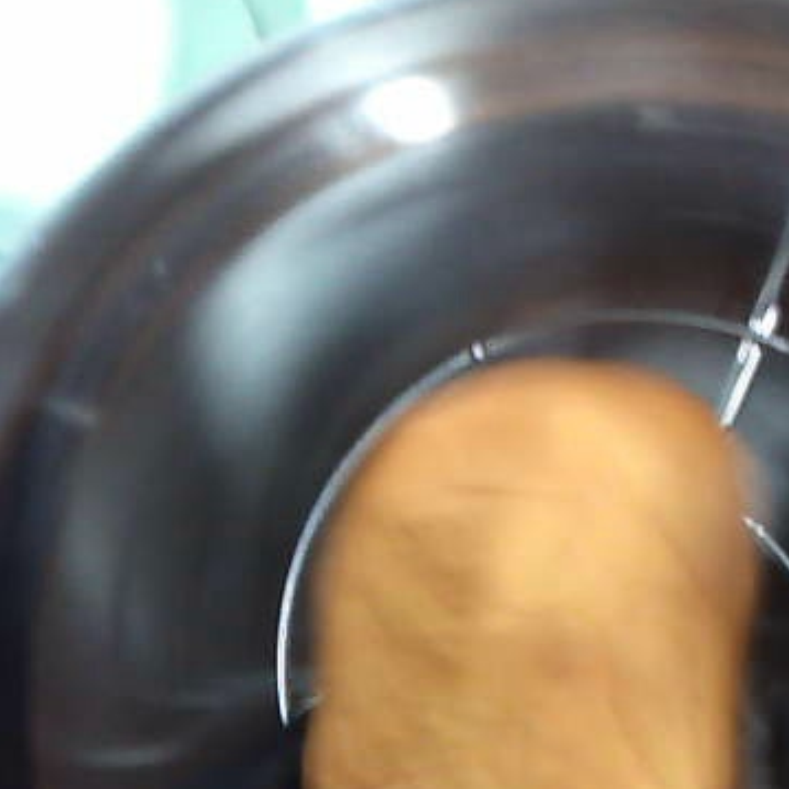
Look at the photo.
How distant is the potato from the gripper fingertips?
1.3 in
